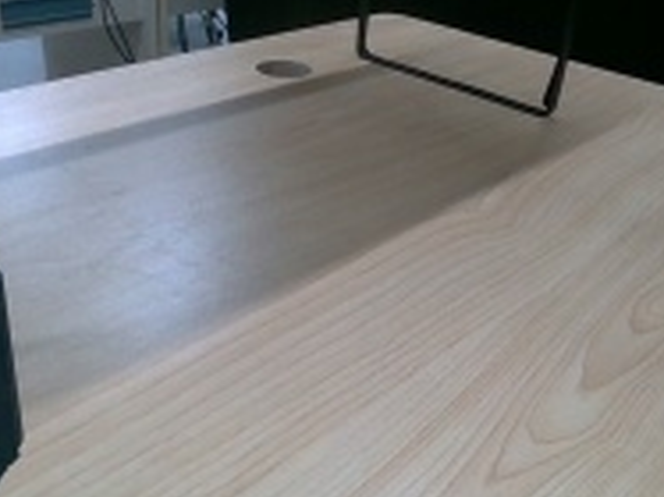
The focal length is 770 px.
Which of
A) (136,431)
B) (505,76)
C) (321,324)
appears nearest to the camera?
(136,431)

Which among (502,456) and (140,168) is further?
(140,168)

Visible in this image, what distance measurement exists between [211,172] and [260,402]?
21.4 cm

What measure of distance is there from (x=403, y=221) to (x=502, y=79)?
0.30 metres

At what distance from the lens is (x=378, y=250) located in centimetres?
40.1

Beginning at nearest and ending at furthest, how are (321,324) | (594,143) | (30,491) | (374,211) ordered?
(30,491), (321,324), (374,211), (594,143)

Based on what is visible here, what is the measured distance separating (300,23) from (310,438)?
4.836ft

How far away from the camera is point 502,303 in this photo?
366 mm

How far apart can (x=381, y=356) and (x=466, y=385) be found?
3.7cm

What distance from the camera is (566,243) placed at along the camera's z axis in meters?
0.42

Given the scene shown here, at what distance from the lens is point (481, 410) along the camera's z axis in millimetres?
298

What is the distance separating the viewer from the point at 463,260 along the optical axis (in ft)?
1.30

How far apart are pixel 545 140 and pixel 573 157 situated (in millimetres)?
35

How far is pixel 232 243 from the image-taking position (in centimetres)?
39.8

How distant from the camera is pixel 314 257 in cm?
39.2

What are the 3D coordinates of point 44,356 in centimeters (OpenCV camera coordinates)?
(-11.6, 4.4, 30.7)

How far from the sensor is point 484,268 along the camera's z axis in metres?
0.39

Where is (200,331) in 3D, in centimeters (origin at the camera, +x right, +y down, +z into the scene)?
(-5.6, 3.6, 32.9)

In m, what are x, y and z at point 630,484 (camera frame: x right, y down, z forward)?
(0.103, 0.082, 0.270)

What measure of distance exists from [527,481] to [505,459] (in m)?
0.01

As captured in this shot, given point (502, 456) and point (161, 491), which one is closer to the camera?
point (161, 491)

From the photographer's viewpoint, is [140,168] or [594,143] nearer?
[140,168]

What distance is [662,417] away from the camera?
0.991ft
